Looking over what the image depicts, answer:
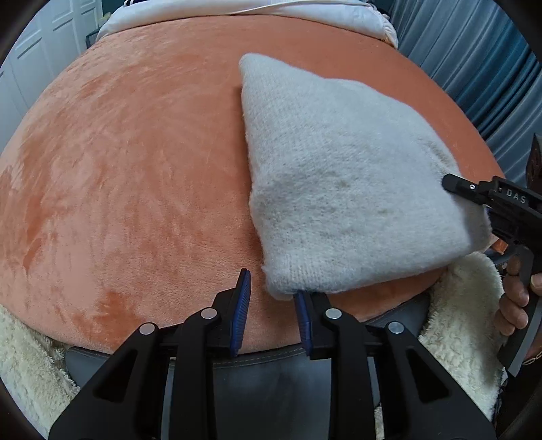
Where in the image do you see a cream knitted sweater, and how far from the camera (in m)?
(342,189), 0.116 m

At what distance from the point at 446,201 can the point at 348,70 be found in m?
0.390

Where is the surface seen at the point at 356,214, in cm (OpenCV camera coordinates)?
(4.9, -0.4, 11.3)

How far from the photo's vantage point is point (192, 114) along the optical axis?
20.7 centimetres

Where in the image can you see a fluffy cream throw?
[460,321]

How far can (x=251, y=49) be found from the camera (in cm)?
32.4

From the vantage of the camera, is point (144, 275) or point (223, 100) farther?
point (223, 100)

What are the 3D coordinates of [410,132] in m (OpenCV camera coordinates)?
(0.151, -0.096, 0.172)

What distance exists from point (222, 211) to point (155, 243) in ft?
0.191

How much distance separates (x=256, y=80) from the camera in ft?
0.528

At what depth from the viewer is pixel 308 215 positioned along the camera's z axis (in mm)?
114

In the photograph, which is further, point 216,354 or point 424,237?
point 424,237

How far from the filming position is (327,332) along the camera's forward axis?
0.230 ft

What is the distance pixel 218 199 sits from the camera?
0.538 ft

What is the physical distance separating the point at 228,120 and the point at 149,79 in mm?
191

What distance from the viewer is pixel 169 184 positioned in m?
0.163

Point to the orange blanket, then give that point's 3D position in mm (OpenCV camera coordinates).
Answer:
[135, 176], at (-127, -41, 161)

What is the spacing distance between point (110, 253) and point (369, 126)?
0.759 feet

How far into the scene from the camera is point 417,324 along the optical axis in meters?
0.170

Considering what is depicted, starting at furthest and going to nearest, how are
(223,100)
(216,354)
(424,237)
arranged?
1. (223,100)
2. (424,237)
3. (216,354)
